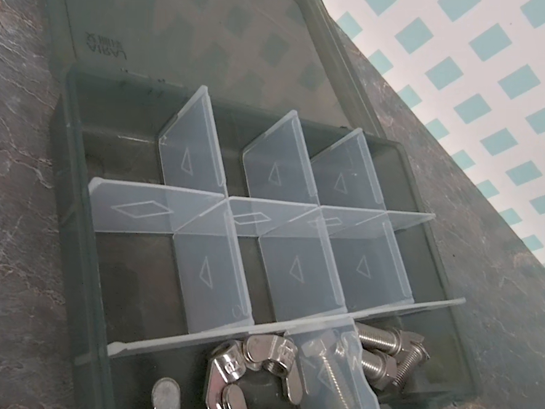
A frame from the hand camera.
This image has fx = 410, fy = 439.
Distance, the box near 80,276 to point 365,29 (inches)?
About 19.8 inches apart.

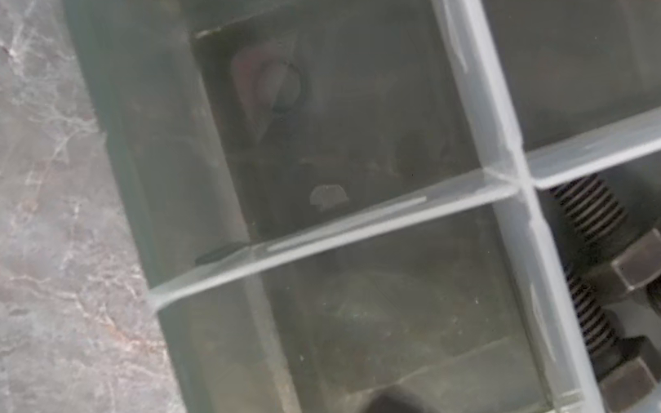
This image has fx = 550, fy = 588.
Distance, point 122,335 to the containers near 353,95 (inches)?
About 3.7 inches apart.

